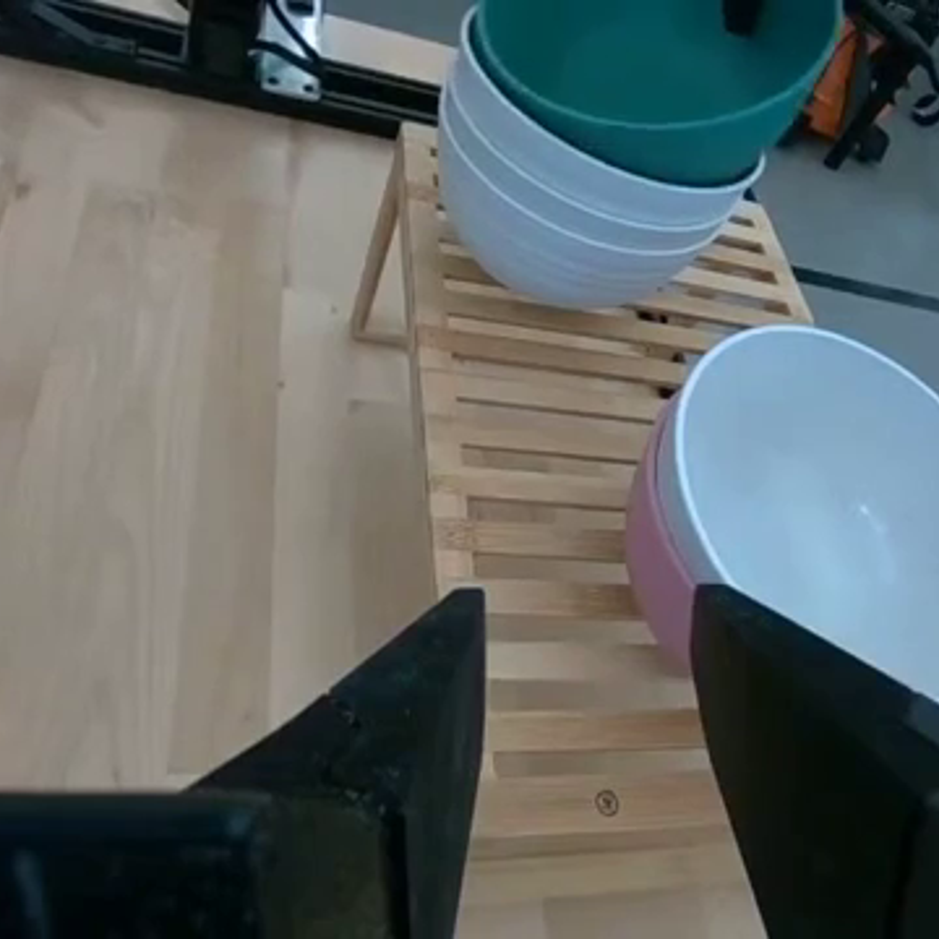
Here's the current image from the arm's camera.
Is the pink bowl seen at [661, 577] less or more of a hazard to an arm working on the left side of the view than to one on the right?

less

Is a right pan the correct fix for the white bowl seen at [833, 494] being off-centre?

yes

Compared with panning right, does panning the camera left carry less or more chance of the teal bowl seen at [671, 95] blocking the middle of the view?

less

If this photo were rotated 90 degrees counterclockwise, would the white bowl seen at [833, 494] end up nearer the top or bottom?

top

